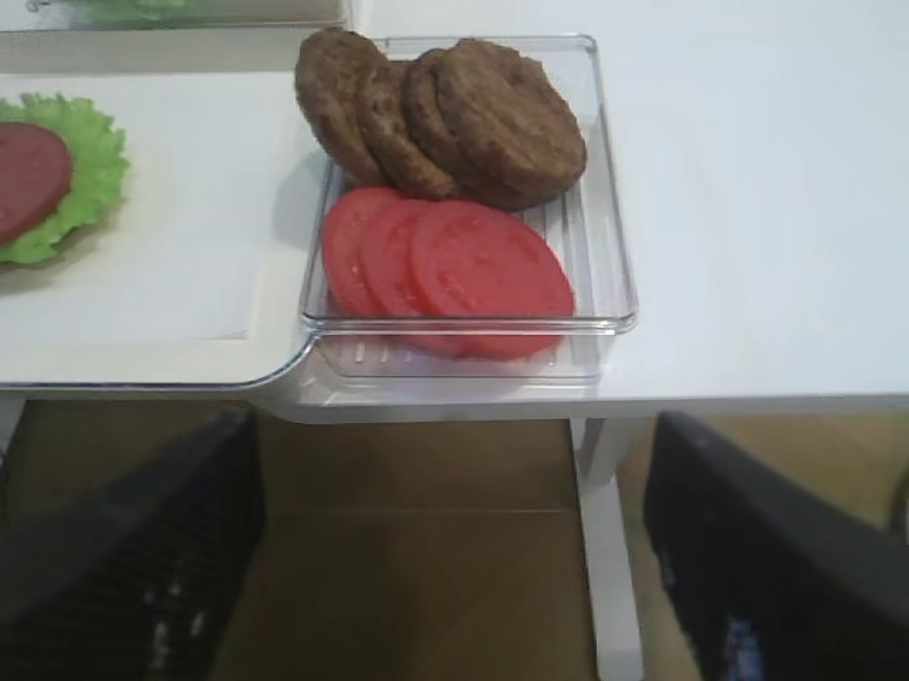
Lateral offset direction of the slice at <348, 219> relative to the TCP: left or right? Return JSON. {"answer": "left"}
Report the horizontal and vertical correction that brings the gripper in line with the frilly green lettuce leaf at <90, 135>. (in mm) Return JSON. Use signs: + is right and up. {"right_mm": -191, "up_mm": 23}
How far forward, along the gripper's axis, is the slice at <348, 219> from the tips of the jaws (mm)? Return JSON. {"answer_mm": 189}
